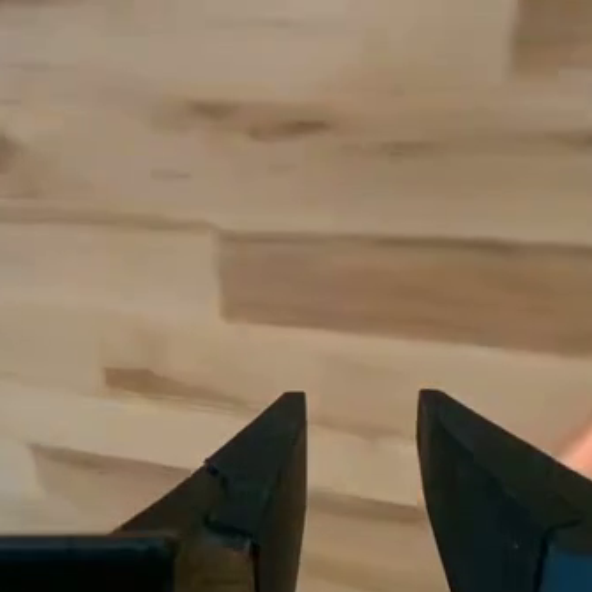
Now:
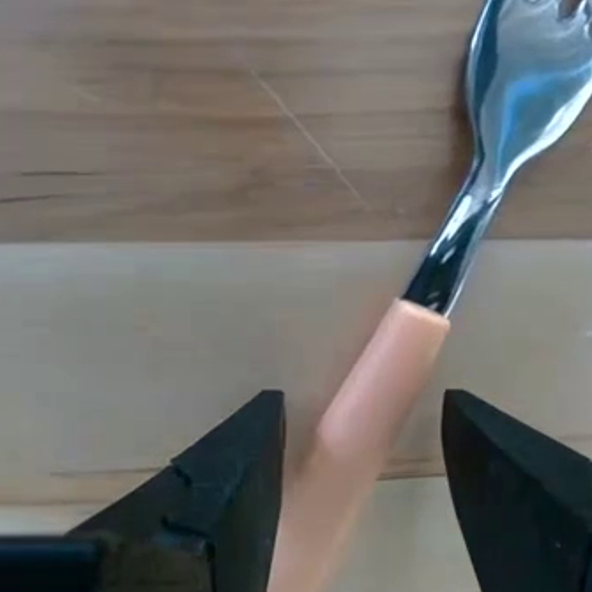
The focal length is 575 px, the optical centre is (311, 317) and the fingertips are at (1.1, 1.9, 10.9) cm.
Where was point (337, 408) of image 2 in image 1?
[586, 439]
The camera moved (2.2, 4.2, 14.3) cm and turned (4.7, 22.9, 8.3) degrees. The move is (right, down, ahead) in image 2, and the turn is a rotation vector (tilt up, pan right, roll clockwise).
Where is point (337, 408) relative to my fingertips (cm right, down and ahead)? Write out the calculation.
Same point in image 1: (586, 439)
Lens distortion: small
With the camera's turn undone = (586, 439) rotated by (-4.7, -22.9, -8.3) degrees = (357, 452)
Shift in y = 452 - 408 = 44 px
Pixels from centre = 452 - 317 = 135 px
Depth = (focal length * move down - pixels from centre * move ahead) / shift = (575 * 4.2 - 135 * 14.3) / 44 = (2415 - 1930.5) / 44 = 484.5 / 44 = 11.0 cm
Right of the camera = (x - centre x) * depth / focal length = (337 - 311) * 11.0 / 575 = 0.5 cm
Down from the camera = (y - centre y) * depth / focal length = (408 - 317) * 11.0 / 575 = 1.7 cm
From the fingertips = (right, down, depth) - fingertips = (0.5, 1.7, 11.0) - (1.1, 1.9, 10.9) = (-0.6, -0.2, 0.1) cm
If I closed now, would that point be between the fingertips? yes
